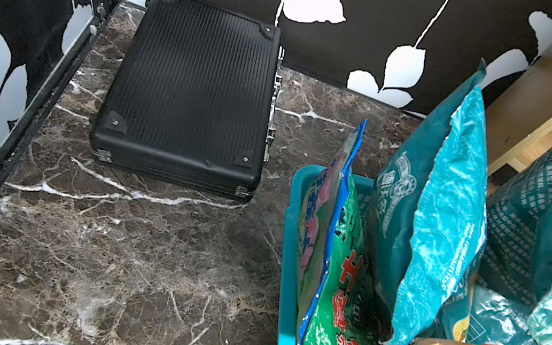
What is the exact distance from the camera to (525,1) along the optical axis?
53.2cm

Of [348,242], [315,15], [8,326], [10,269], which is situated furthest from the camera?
[315,15]

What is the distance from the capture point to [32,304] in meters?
0.360

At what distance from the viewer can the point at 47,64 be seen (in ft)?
1.774

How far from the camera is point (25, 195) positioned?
413 millimetres

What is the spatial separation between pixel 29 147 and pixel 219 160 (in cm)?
22.5

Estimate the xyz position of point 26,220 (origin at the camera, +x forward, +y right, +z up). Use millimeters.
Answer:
(399, -269, -50)

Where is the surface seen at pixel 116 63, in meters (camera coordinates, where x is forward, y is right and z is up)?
(0.549, -0.233, 0.148)

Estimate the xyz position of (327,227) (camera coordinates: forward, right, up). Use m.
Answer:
(0.263, 0.038, -0.039)

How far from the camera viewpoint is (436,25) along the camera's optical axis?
585 millimetres

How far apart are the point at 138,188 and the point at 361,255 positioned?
291 millimetres

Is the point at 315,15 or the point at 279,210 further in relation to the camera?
the point at 315,15

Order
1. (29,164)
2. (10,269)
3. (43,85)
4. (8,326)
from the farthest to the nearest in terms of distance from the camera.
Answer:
(43,85), (29,164), (10,269), (8,326)

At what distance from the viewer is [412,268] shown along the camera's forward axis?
0.224 metres

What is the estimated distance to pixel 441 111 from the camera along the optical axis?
288 millimetres

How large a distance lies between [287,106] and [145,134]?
254 mm

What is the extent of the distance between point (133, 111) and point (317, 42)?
0.350 meters

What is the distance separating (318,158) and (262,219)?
143mm

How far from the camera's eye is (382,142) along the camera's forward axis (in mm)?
631

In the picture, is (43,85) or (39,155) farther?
(43,85)

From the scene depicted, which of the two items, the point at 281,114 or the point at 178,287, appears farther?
the point at 281,114

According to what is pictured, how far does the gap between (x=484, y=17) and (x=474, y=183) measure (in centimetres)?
42.0

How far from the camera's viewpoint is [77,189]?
17.06 inches
